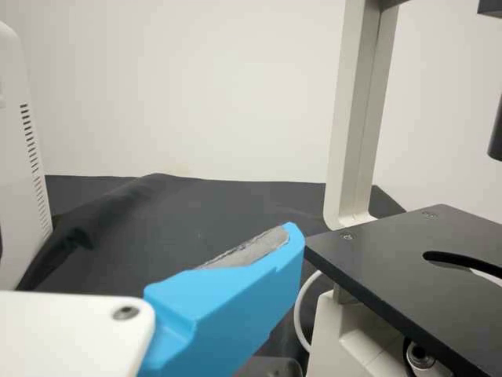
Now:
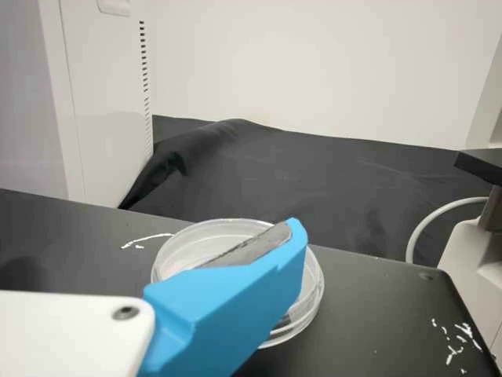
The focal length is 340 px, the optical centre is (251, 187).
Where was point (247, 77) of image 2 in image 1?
[161, 132]
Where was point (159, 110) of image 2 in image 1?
[71, 170]
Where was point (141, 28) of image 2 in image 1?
[24, 112]
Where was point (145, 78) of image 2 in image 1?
[33, 158]
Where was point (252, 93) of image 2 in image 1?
[169, 146]
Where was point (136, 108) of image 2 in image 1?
[23, 193]
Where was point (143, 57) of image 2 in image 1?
[29, 139]
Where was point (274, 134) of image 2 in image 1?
[193, 186]
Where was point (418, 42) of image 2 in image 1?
[314, 93]
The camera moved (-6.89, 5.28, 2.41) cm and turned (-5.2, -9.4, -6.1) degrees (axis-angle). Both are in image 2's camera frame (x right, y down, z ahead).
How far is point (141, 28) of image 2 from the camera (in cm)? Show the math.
Same point in image 1: (24, 112)
Lens distortion: small
Corrected for the turn = (24, 112) rotated by (5.2, 9.4, 6.1) degrees = (103, 67)
Disparity in y = 67 − 28 = 39 px
Pixels from centre = 67 − 187 = -120 px
Depth = (focal length × move down − pixels from centre × move ahead) / disparity = (340 × 5.28 − (-120) × 2.41) / 39 = (1795.2 − (-289.2)) / 39 = 2084.4 / 39 = 53.4 cm
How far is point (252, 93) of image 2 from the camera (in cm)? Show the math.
Same point in image 1: (169, 146)
Lens distortion: small
Corrected for the turn = (169, 146) rotated by (5.2, 9.4, 6.1) degrees = (232, 110)
Disparity in x = 232 − 252 = -20 px
Pixels from centre = 232 − 251 = -19 px
Depth = (focal length × move right − pixels from centre × move ahead) / disparity = (340 × (-6.89) − (-19) × 2.41) / (-20) = (-2342.6 − (-45.79)) / (-20) = -2296.81 / (-20) = 114.8 cm
